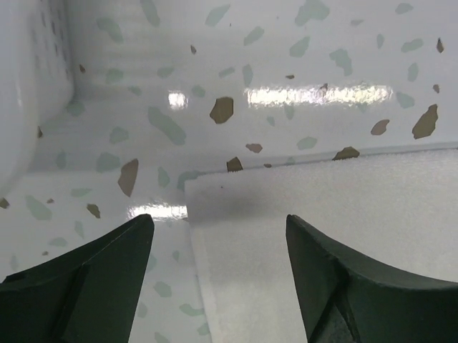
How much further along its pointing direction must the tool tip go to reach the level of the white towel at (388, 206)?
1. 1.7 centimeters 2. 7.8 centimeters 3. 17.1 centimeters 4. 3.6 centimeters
4
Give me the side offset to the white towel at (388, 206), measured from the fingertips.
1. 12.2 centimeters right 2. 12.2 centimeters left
1
